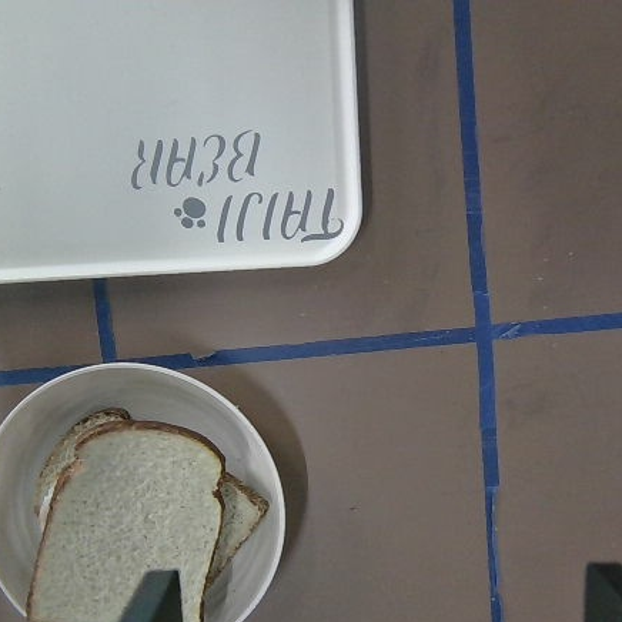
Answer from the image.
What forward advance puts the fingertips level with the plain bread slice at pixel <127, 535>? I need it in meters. 0.238 meters.
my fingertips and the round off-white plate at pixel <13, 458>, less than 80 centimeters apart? Yep.
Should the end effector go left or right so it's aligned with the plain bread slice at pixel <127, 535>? Left.
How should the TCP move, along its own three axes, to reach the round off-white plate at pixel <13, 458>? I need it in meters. Left by 0.219 meters, down by 0.048 meters, forward by 0.268 meters.
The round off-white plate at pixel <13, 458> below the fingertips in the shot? Nope.
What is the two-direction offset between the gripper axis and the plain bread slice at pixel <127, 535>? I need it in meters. Left by 0.137 meters, down by 0.088 meters.
